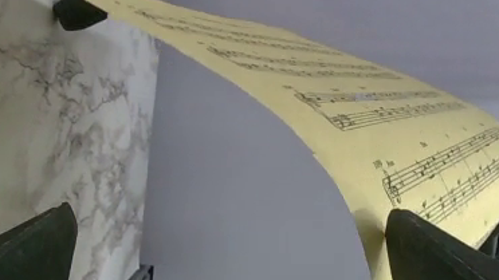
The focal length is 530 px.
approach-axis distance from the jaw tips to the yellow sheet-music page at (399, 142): 4.6 centimeters.
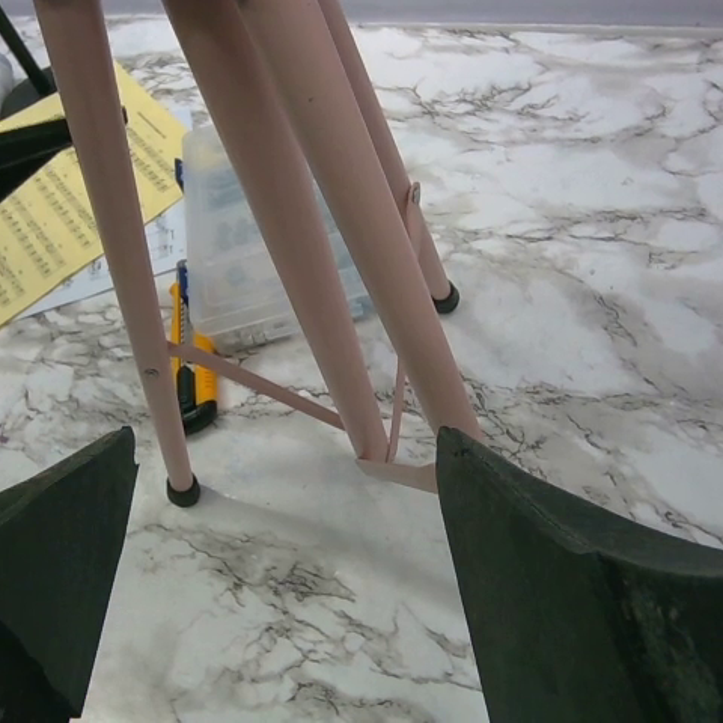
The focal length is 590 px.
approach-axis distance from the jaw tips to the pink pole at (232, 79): 5.2 centimeters.
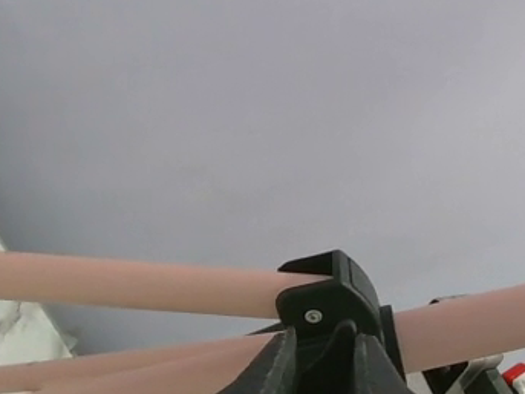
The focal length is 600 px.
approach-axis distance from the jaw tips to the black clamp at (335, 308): 1.1 centimeters.
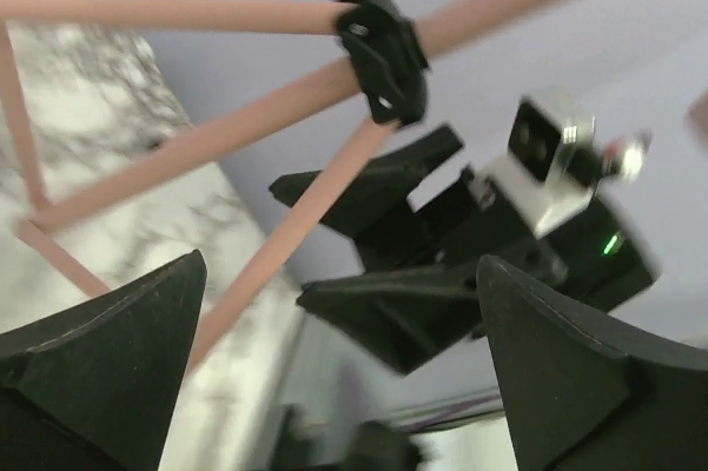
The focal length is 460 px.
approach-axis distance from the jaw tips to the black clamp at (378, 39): 8.9 centimeters.
